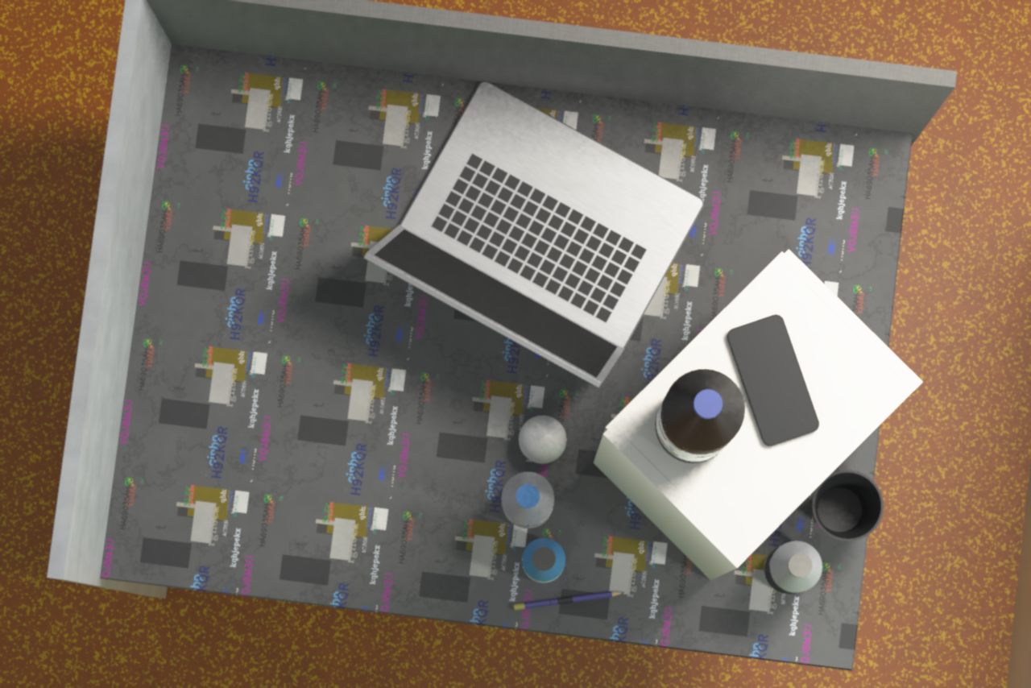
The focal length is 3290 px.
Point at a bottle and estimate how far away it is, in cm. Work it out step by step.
Pixel: (527, 499)
Edges: (527, 472), (527, 528)
Apparent size = 528 - 472 = 56 px
Physical size: about 7.1 cm
Depth = focal length * physical size / apparent size = 3290 * 7.1 / 56 = 417.1 cm
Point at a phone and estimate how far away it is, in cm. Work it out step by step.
Pixel: (772, 380)
Edges: (752, 321), (793, 438)
Apparent size = sqrt((793 - 752)^2 + (438 - 321)^2) = 124 px
Physical size: about 14.2 cm
Depth = focal length * physical size / apparent size = 3290 * 14.2 / 124 = 376.8 cm
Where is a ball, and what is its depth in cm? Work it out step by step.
Pixel: (542, 439)
Edges: (519, 439), (565, 439)
Apparent size = 565 - 519 = 46 px
Physical size: about 6.0 cm
Depth = focal length * physical size / apparent size = 3290 * 6.0 / 46 = 429.1 cm
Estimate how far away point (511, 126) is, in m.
4.34
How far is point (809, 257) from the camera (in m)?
4.33
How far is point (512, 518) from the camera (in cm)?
417.5
